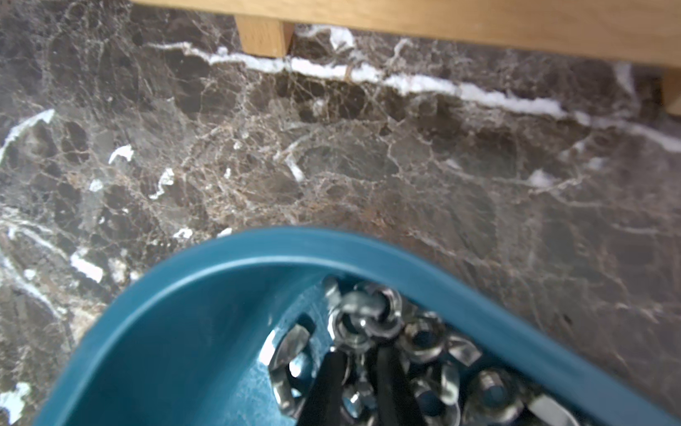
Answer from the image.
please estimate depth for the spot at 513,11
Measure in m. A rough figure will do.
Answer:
0.06 m
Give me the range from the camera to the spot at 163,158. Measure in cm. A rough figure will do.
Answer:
13 cm
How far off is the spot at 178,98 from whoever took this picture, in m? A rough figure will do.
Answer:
0.13 m
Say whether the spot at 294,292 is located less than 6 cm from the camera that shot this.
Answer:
no
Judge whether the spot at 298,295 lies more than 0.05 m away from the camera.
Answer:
yes
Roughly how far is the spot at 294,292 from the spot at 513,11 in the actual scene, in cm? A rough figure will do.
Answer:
10 cm
